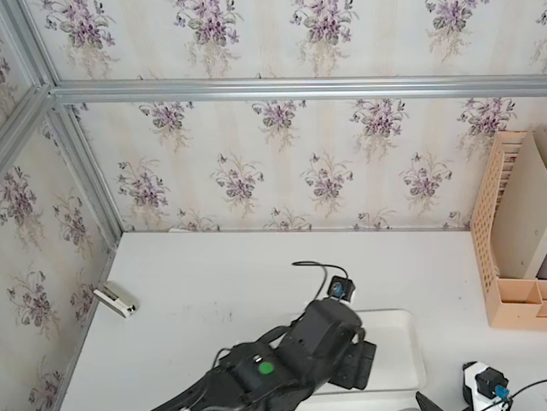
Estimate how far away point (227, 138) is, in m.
1.088
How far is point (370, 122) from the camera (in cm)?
106.5
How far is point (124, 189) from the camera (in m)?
1.178
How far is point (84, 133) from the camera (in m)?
1.049
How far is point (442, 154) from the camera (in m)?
1.120
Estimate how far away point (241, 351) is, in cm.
54.2
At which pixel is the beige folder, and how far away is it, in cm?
(530, 206), 101.8 cm
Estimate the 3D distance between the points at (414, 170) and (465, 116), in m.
0.168
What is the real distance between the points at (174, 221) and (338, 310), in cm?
79.8
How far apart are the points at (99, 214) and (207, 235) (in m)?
0.257
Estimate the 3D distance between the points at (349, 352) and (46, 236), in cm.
70.4
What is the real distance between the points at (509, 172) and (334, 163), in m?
0.396
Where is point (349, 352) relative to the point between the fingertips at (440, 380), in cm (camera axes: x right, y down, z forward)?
-14.8, -6.3, -11.8
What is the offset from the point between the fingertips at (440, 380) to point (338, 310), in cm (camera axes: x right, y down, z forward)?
-16.4, -12.7, -20.9
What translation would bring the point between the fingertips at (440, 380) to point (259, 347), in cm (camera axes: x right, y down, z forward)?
-25.5, -8.6, -22.9
